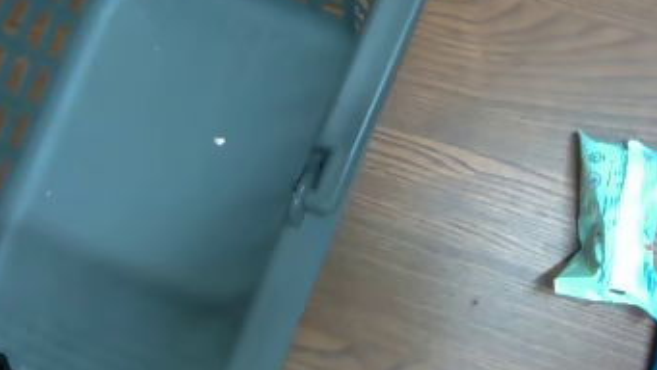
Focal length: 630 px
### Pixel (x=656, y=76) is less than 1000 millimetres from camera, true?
yes

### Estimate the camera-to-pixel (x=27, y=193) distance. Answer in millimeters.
about 477 millimetres

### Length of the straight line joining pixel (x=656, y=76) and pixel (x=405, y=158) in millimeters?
about 194 millimetres

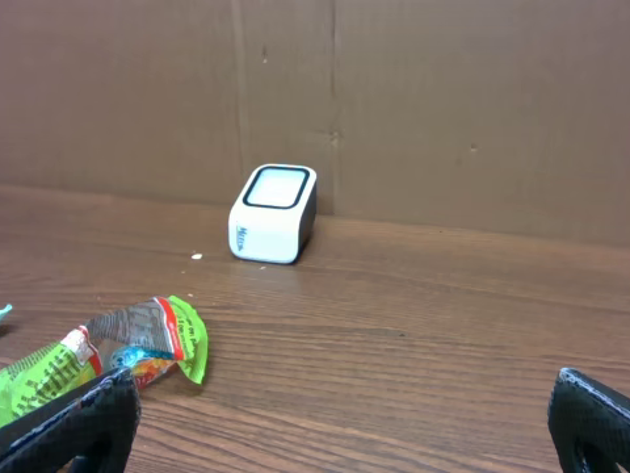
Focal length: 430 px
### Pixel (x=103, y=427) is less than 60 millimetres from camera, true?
no

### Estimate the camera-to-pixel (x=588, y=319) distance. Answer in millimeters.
about 411 millimetres

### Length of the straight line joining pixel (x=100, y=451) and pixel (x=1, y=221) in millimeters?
about 718 millimetres

